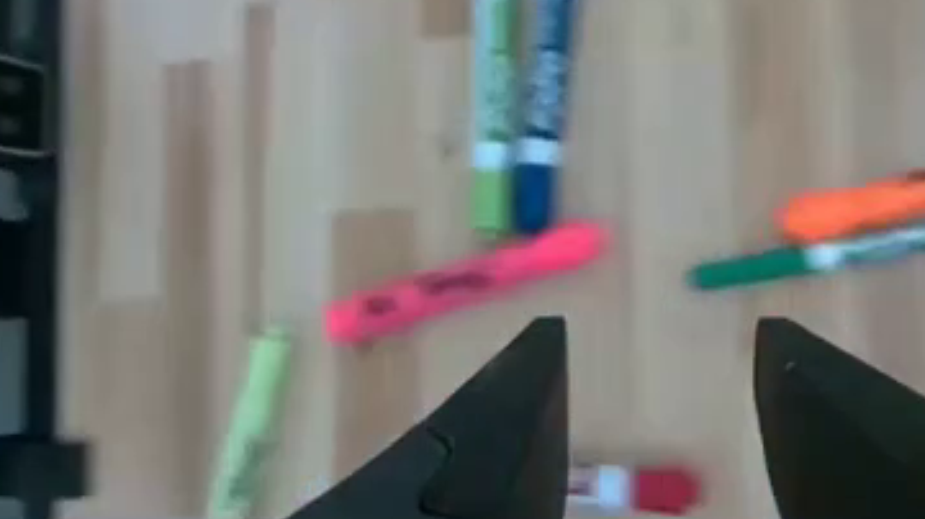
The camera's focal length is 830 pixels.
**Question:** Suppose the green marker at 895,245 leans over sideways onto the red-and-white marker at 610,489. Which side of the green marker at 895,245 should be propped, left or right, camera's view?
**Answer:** left

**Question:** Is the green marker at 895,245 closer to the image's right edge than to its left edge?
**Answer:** yes

